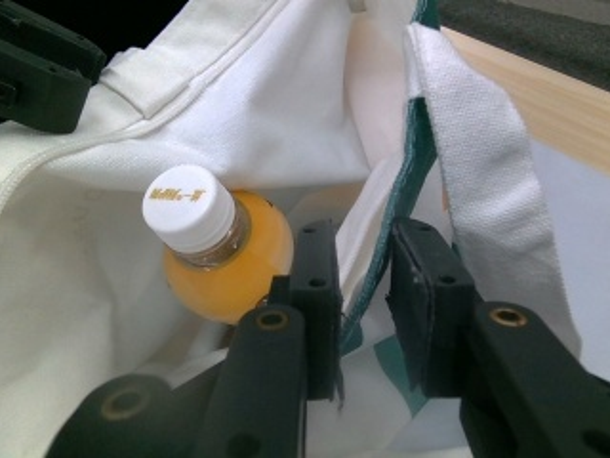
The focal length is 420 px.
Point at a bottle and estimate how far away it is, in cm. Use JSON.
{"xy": [222, 229], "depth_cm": 15.4}
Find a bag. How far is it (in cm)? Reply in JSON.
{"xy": [309, 96], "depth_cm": 19.7}
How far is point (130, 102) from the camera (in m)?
0.16
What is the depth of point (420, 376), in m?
0.08
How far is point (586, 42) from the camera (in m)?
1.20
